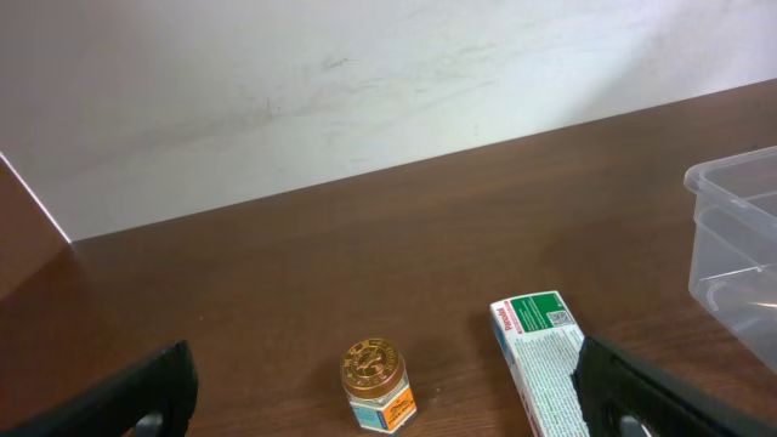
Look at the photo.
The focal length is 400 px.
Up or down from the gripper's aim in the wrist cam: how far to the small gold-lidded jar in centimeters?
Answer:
11.8 cm down
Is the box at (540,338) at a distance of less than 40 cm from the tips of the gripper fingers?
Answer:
yep
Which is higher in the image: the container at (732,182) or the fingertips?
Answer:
the container at (732,182)
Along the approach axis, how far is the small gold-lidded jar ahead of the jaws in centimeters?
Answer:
9.6 cm
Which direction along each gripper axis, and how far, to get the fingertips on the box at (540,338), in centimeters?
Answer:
10.0 cm right, 11.1 cm down, 12.8 cm forward
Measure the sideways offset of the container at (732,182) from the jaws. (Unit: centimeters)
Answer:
22.7 cm right
